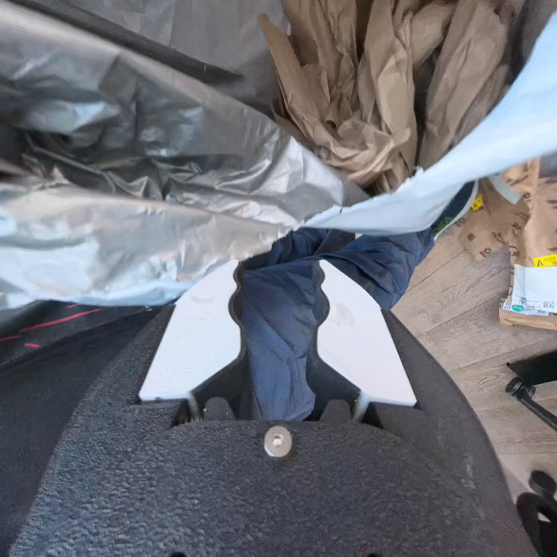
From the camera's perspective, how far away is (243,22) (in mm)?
529

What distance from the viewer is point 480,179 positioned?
633mm

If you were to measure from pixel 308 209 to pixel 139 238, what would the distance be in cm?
26.4

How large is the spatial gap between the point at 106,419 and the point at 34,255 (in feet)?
0.625

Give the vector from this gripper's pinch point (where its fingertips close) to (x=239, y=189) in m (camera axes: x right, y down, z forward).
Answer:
(-0.060, -0.129, 0.218)

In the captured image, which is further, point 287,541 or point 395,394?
point 395,394

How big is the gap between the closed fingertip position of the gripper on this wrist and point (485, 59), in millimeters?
442

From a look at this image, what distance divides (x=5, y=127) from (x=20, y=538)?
0.314 metres

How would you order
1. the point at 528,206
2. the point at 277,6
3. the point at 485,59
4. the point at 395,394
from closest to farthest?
the point at 395,394, the point at 485,59, the point at 528,206, the point at 277,6

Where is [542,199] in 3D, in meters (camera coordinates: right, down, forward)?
(0.610, -0.182, 0.539)

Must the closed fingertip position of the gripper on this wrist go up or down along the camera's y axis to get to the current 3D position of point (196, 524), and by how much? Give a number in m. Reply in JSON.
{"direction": "down", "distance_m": 0.050}

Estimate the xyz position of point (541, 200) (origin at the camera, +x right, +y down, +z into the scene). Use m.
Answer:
(0.607, -0.180, 0.540)

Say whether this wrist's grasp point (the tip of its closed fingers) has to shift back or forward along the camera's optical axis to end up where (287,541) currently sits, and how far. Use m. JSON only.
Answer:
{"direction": "back", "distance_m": 0.106}

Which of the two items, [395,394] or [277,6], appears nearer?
[395,394]

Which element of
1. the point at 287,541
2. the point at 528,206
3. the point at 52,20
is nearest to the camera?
the point at 287,541

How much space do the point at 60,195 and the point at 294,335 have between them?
11.11 inches

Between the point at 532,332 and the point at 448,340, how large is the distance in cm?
23.2

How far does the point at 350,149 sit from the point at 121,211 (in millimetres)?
336

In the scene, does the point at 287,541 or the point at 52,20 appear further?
the point at 52,20

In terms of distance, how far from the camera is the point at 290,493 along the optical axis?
0.140 ft

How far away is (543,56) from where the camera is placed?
139mm

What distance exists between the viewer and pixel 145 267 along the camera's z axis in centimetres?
20.3

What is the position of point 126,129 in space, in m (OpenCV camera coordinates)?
(-0.173, -0.170, 0.266)

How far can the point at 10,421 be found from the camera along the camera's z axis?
182 mm

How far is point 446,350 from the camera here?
2.963 feet

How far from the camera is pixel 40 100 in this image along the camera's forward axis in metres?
0.202

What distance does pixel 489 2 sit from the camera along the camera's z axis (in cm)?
30.0
